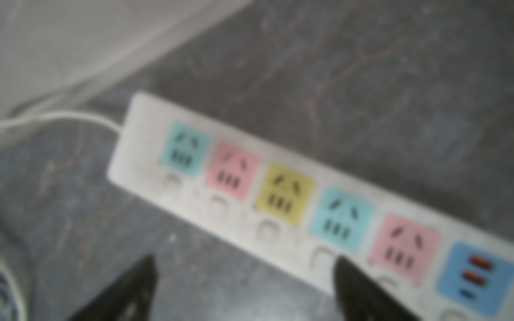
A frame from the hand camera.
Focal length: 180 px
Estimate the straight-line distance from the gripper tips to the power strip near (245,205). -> 1.9 in
